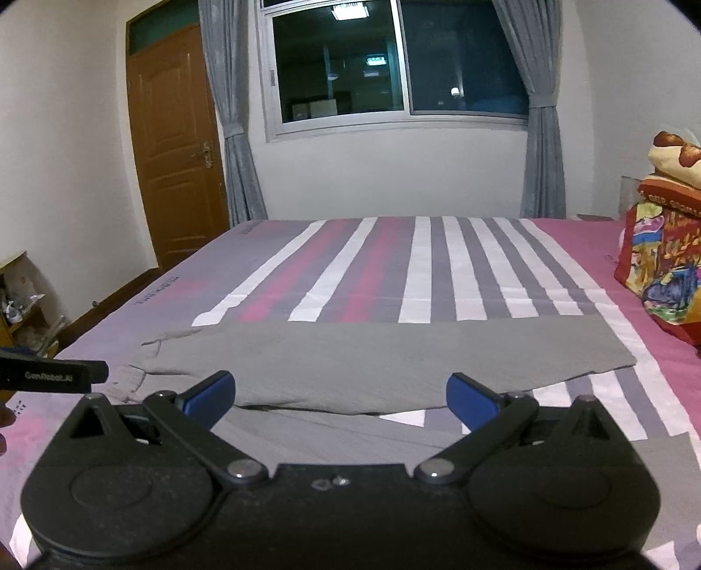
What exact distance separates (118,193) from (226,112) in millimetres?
1033

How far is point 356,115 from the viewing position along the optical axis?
1650mm

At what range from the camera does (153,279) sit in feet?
7.234

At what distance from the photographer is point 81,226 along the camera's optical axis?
1.539 meters

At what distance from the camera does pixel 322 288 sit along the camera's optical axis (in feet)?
2.321

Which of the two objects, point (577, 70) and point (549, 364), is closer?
point (549, 364)

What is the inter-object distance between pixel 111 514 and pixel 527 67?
2009 mm

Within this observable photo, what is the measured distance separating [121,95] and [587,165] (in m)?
3.139

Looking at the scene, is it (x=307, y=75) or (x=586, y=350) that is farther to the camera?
(x=307, y=75)

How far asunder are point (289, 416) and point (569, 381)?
1.250 feet

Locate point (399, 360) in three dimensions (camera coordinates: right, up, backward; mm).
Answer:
(78, -85, -469)

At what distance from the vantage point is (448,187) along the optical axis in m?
1.708

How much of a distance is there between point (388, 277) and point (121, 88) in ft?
7.928

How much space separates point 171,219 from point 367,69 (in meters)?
1.645

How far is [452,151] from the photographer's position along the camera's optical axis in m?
1.615

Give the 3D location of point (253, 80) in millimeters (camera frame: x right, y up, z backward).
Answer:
(-552, 1319, -1555)

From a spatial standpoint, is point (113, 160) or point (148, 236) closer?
point (113, 160)

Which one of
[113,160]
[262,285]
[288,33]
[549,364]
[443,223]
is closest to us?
[549,364]

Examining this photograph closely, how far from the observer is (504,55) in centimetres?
129.6

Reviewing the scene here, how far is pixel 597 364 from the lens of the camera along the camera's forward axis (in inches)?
14.83

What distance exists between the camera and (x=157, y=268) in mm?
2300

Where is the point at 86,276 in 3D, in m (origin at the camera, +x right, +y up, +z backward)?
(-1.704, 0.164, -1.633)

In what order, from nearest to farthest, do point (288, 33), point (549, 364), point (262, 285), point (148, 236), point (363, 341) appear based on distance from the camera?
point (549, 364)
point (363, 341)
point (262, 285)
point (288, 33)
point (148, 236)
